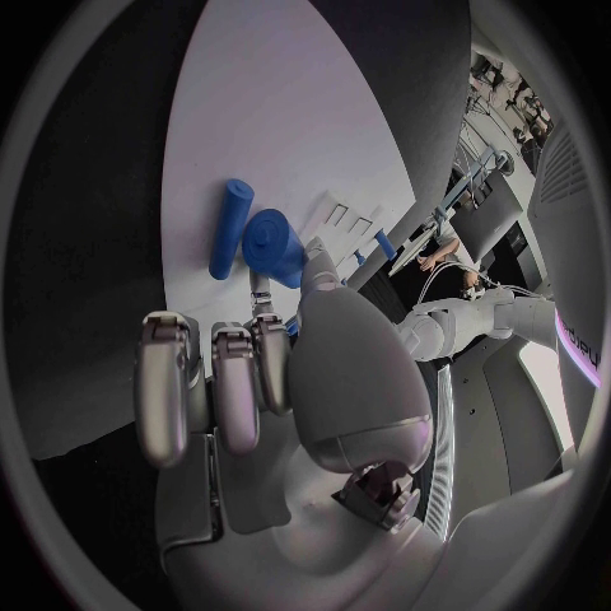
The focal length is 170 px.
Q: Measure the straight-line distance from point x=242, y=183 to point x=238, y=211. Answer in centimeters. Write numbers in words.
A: One centimetre
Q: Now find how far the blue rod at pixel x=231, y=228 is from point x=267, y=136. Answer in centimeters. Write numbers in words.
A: Four centimetres
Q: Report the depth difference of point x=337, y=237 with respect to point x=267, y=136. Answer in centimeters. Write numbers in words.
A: Nine centimetres
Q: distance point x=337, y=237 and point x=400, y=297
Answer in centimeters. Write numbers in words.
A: Two hundred twenty-six centimetres
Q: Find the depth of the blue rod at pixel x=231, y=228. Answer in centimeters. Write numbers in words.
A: Eight centimetres
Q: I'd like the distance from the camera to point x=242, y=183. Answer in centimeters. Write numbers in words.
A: Seven centimetres
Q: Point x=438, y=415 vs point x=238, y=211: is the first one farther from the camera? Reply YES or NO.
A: YES
